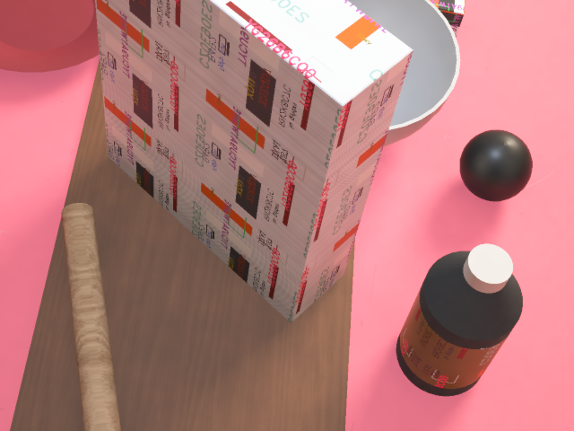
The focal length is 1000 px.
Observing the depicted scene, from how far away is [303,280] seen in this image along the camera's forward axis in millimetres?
719

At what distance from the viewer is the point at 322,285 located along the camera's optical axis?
769mm

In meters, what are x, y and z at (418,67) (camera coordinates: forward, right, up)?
(0.890, 0.117, 0.131)

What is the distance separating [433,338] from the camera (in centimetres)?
69.4

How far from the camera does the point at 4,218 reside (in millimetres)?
798

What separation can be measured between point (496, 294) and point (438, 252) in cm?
16.2

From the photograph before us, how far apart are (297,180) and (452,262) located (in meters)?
0.13

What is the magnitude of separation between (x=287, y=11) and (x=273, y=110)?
0.06m

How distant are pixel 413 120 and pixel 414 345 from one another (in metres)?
0.18

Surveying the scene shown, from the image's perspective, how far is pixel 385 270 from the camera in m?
0.81

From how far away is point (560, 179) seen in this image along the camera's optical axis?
87.7 centimetres

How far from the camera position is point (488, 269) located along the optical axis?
2.141 ft

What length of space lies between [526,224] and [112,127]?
1.161 ft

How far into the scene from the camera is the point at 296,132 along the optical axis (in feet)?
1.96

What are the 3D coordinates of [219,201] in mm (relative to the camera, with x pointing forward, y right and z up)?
(733, -50, 10)

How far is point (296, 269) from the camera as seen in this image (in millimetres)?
709

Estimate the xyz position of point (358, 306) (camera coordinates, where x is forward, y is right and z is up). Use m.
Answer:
(0.789, 0.056, -0.072)

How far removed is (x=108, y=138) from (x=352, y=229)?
0.731ft
